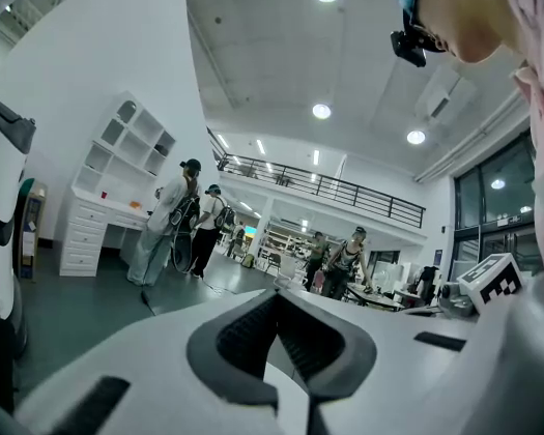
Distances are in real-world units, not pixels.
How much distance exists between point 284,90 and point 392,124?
13.248ft

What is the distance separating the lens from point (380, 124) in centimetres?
438.4

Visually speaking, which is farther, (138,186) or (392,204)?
(392,204)

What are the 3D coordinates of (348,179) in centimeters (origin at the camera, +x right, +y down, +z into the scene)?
(276.6, -136.0, 519.4)

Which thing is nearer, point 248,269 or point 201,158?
point 201,158

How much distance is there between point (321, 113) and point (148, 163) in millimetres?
4616

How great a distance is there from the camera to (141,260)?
1368 millimetres

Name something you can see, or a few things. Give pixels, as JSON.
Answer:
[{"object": "white drawer cabinet", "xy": [84, 239]}]

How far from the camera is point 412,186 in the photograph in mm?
4611

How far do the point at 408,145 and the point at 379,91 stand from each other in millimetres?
2509

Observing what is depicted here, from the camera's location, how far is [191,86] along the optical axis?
6.041 ft

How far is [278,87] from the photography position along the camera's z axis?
180.26 inches

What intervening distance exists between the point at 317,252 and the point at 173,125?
15.155 ft

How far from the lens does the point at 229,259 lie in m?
4.63

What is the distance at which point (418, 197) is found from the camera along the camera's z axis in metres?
4.45

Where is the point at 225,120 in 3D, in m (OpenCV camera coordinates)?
(-2.040, -4.208, 5.965)

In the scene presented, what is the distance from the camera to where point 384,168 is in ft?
16.44

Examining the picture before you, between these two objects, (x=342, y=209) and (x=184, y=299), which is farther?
(x=342, y=209)
